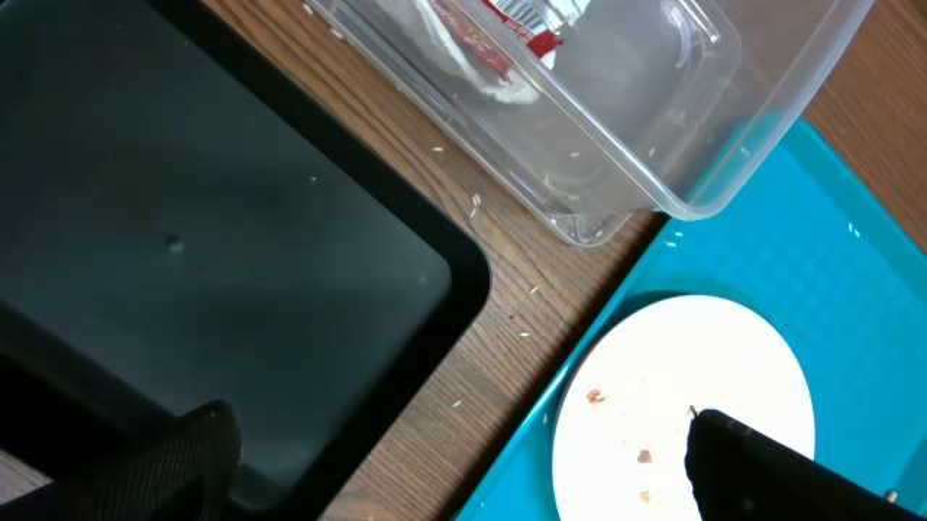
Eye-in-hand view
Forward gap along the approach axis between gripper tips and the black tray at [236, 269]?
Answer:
about 14.1 cm
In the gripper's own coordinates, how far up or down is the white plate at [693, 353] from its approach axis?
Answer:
down: 11.5 cm
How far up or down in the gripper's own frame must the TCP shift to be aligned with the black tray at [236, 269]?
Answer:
down: 3.6 cm
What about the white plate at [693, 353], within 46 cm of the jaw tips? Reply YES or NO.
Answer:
YES
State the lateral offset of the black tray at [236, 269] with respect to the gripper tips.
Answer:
left: 11.6 cm
